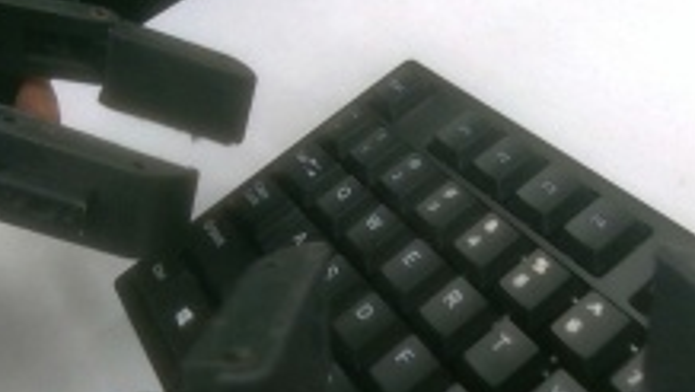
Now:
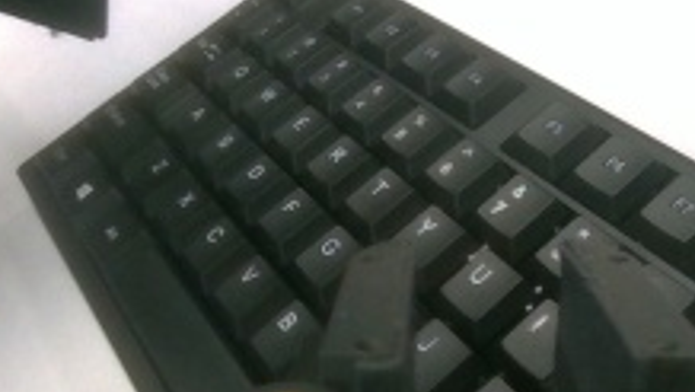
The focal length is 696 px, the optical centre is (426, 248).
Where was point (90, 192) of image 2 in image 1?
[190, 319]
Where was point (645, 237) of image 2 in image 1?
out of view
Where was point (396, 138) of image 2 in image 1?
[516, 284]
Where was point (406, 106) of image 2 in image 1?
[523, 245]
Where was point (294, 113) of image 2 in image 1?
[402, 244]
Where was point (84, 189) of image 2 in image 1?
[184, 315]
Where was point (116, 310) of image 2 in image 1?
out of view
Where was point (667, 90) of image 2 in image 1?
out of view
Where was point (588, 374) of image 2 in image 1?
on the gripper
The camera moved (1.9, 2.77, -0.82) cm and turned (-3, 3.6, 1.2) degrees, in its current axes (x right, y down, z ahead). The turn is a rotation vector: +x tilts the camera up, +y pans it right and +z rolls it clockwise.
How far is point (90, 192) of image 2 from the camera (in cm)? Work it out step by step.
Match in image 1: (190, 319)
Lens distortion: small
Corrected for the turn = (190, 319) rotated by (3, -3.6, -1.2) degrees = (142, 289)
Shift in y = 289 − 192 = 97 px
Pixels from centre = 289 − 248 = 41 px
Depth = (focal length × move down − pixels from centre × move ahead) ÷ shift = (696 × 2.77 − 41 × (-0.82)) ÷ 97 = (1927.92 − (-33.62)) ÷ 97 = 1961.54 ÷ 97 = 20.2 cm
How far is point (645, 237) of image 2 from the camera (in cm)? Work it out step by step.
Match in image 1: out of view, so can't triangulate
Depth by eye ≈ 14.6 cm
